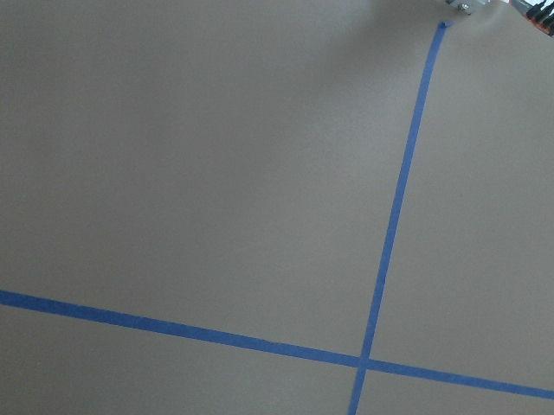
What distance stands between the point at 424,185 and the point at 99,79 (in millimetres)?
310

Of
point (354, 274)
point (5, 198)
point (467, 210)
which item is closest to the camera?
point (5, 198)

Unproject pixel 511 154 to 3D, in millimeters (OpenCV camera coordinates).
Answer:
(257, -61, 442)

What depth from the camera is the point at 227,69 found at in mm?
343

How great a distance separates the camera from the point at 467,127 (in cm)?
42.3

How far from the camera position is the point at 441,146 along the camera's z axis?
41.2 centimetres

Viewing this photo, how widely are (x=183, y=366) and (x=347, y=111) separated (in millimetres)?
267

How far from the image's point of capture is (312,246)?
366mm

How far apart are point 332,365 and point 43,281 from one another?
25.3 cm

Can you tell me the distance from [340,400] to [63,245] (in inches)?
10.83

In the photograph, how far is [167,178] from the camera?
1.071 feet

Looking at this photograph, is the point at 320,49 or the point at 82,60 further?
the point at 320,49

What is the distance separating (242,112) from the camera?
34.7 centimetres

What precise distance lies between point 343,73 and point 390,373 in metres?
0.29

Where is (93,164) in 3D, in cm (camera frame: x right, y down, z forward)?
(-14.1, -3.5, 30.9)

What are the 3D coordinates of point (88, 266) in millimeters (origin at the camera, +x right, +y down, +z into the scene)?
(-144, 43, 307)

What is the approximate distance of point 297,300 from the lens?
0.36 meters

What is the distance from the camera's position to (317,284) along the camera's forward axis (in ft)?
1.21

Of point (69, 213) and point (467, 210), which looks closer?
point (69, 213)

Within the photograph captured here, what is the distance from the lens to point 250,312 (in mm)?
347

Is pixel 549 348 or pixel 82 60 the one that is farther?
pixel 549 348

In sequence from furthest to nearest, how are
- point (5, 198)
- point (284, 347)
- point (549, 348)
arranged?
point (549, 348) > point (284, 347) > point (5, 198)

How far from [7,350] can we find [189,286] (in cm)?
13.6
